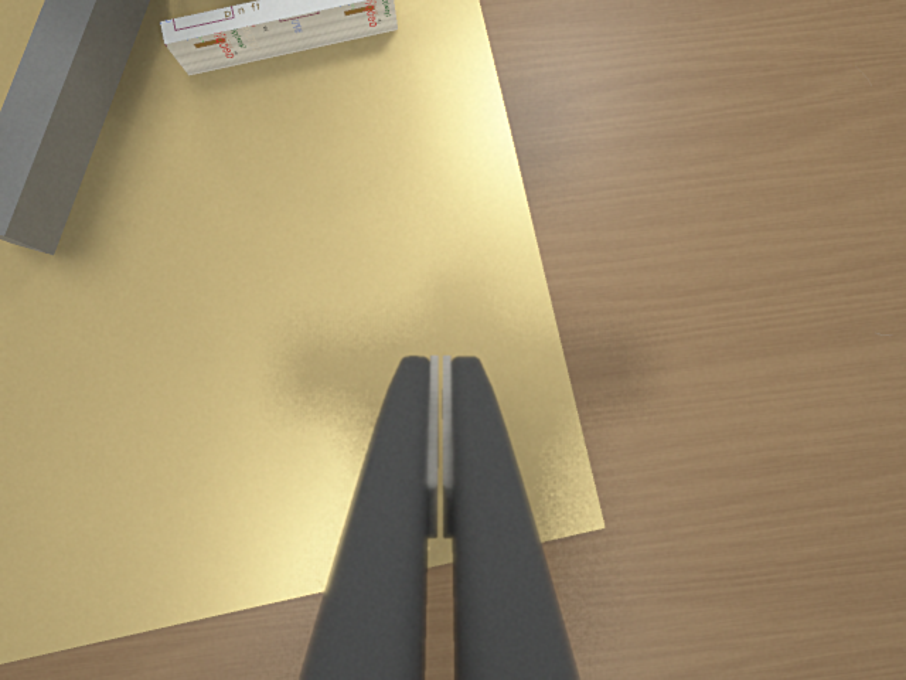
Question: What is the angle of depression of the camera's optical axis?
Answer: 83 deg

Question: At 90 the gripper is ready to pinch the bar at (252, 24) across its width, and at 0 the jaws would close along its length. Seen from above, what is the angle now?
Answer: 13 deg

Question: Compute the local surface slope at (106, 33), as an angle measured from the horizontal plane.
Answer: 90 deg

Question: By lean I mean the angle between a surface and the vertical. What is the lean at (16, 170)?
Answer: 90 deg

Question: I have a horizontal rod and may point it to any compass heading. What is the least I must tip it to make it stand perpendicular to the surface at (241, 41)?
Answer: 0 deg

